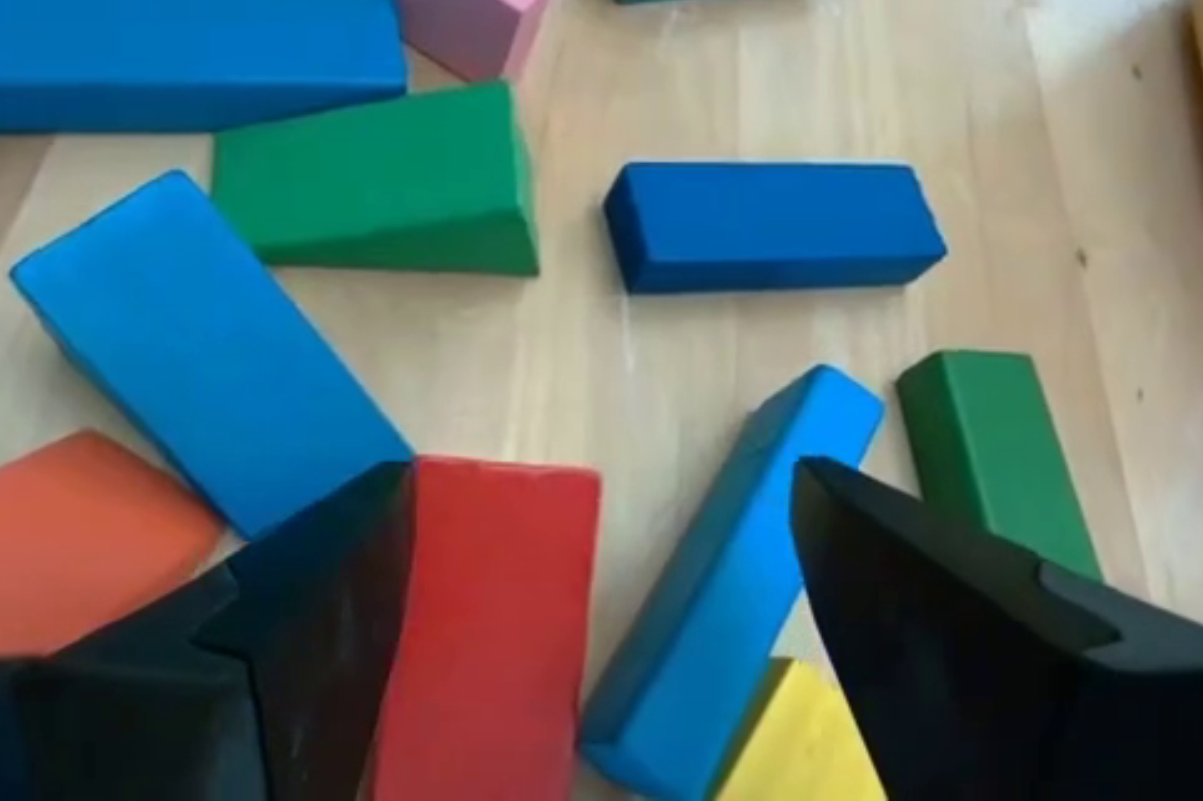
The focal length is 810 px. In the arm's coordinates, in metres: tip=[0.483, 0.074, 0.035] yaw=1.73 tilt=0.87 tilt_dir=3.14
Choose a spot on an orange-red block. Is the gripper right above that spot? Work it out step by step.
Orange-red block: at (482, 689)
Spot straight below the gripper: (582, 514)
Gap right in the picture ≈ -0.012 m
Gap up in the picture ≈ -0.023 m
Picture right, in the arm's axes = (cos(yaw), sin(yaw)) = (cos(1.73), sin(1.73)) = (-0.159, 0.987)
Picture up, in the arm's axes = (-sin(yaw), cos(yaw)) = (-0.987, -0.159)
Move = gap right × picture right + gap up × picture up = -0.012 × (-0.159, 0.987) + (-0.023) × (-0.987, -0.159) = (0.025, -0.008) m
Target = tip + move = (0.483, 0.074) + (0.025, -0.008) = (0.508, 0.066) m
Length of the move = √(0.025² + (-0.008)²) = 0.026 m
Lined up (within 0.02 m)? 0.026 ≥ 0.02, so no
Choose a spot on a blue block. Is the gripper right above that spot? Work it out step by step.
Blue block: at (28, 48)
Spot straight below the gripper: (582, 514)
Gap right in the picture ≈ -0.098 m
Gap up in the picture ≈ 0.079 m
Picture right, in the arm's axes = (cos(yaw), sin(yaw)) = (cos(1.73), sin(1.73)) = (-0.159, 0.987)
Picture up, in the arm's axes = (-sin(yaw), cos(yaw)) = (-0.987, -0.159)
Move = gap right × picture right + gap up × picture up = -0.098 × (-0.159, 0.987) + 0.079 × (-0.987, -0.159) = (-0.062, -0.109) m
Target = tip + move = (0.483, 0.074) + (-0.062, -0.109) = (0.421, -0.035) m
Length of the move = √((-0.062)² + (-0.109)²) = 0.125 m
Lined up (within 0.02 m)? 0.125 ≥ 0.02, so no
